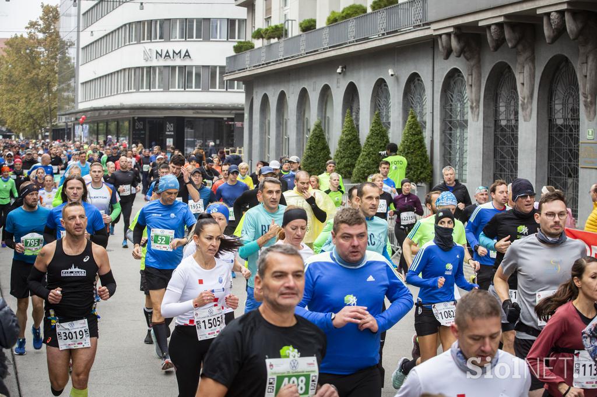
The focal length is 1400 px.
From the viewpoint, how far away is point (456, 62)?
37.3 meters

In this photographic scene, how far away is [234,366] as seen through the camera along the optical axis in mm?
6463

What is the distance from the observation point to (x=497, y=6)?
3050 cm

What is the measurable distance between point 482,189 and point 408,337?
4587 mm

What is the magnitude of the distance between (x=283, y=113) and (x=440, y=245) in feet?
167

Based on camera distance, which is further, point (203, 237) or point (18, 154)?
point (18, 154)

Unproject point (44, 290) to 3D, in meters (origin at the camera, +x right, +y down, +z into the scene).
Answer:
(-2.07, 0.75, 11.41)

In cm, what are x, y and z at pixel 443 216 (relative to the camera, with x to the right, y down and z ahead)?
(140, 18, 1348)

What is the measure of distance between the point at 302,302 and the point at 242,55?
5780cm

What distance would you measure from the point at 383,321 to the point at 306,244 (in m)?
8.06

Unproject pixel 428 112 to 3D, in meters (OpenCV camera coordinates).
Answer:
(3.71, -2.47, 40.09)

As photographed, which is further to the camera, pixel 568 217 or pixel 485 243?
pixel 568 217

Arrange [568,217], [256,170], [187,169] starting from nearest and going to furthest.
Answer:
[568,217] < [187,169] < [256,170]

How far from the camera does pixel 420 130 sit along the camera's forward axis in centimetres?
3982

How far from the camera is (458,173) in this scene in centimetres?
3885

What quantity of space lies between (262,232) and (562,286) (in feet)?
16.8

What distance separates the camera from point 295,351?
6605 mm

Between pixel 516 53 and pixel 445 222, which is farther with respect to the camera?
pixel 516 53

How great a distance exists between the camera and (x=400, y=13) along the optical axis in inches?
1583

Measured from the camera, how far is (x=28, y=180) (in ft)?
93.0

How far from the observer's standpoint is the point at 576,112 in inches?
1177

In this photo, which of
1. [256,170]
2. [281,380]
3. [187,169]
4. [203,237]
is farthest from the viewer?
[256,170]

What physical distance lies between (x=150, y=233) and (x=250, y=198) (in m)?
4.44
